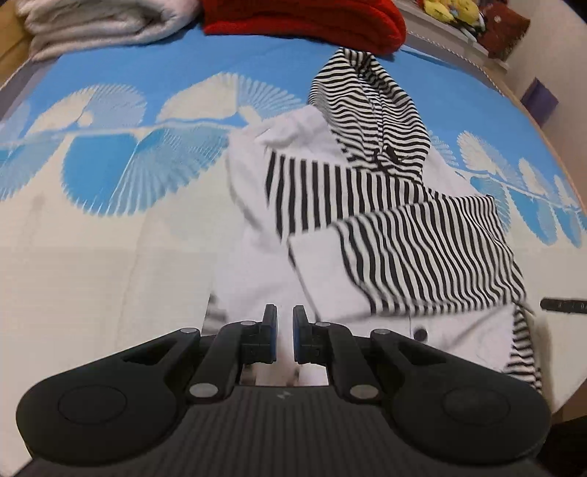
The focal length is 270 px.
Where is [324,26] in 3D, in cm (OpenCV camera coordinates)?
(10.1, -58.4, 54.5)

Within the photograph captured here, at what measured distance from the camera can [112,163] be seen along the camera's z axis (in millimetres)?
316

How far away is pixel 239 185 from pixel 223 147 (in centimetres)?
7.4

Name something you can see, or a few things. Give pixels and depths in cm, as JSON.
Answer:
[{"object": "red garment", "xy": [304, 22], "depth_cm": 53.2}]

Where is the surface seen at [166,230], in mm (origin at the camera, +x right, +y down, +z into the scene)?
(-137, -18, 292)

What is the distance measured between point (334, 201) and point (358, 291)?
0.12m

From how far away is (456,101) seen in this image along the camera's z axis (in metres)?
0.62

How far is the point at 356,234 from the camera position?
32.8cm

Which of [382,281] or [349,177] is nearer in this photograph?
[382,281]

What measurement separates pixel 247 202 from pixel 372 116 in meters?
0.29

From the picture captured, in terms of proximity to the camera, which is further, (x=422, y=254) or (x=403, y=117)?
(x=403, y=117)

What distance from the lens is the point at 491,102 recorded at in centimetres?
73.4

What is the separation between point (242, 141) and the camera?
1.123 feet

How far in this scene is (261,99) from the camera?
427 millimetres

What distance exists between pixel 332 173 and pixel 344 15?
52.0cm

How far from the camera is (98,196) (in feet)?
0.95

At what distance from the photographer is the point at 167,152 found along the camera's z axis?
33.9 centimetres

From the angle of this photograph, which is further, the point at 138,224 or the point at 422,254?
the point at 422,254
